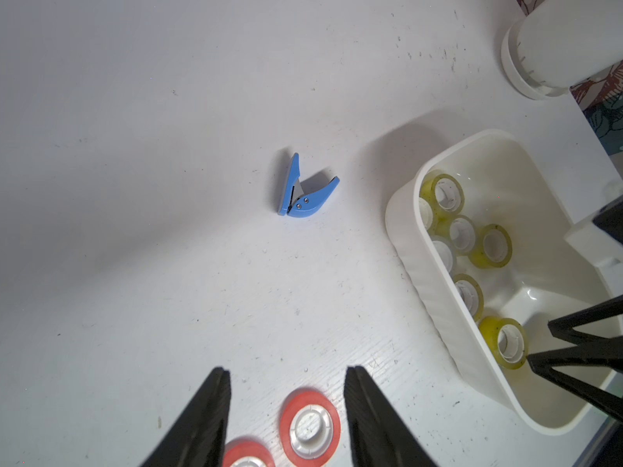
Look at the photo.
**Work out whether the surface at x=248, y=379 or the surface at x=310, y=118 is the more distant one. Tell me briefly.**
Farther: the surface at x=310, y=118

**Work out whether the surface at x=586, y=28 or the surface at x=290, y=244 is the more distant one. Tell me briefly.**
Farther: the surface at x=586, y=28

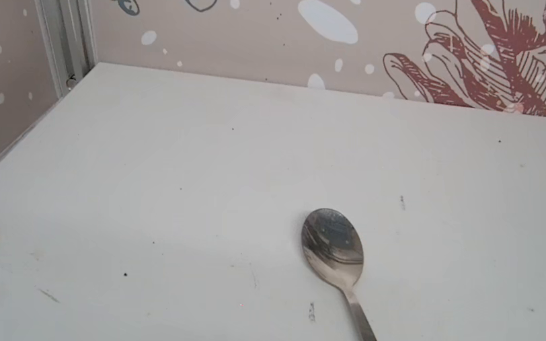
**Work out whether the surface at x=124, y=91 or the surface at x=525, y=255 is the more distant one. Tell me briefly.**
Farther: the surface at x=124, y=91

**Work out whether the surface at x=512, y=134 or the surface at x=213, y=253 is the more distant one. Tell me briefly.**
Farther: the surface at x=512, y=134

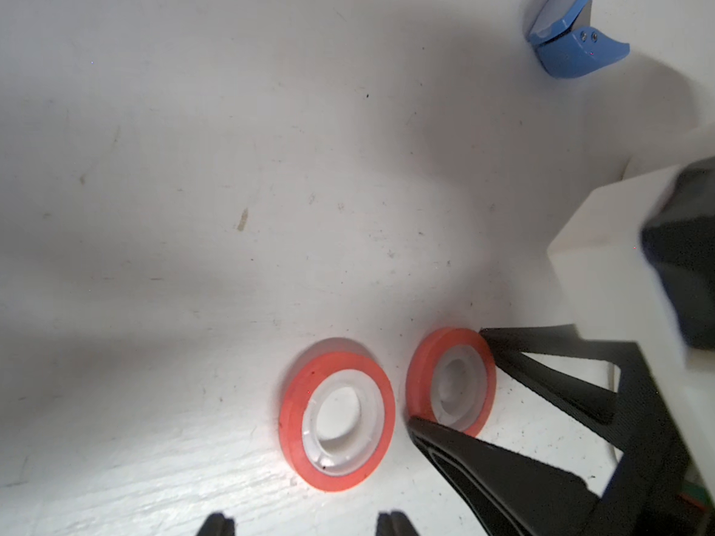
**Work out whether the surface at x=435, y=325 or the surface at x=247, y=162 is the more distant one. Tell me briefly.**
Farther: the surface at x=435, y=325

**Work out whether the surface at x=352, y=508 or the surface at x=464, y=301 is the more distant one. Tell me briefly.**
Farther: the surface at x=464, y=301

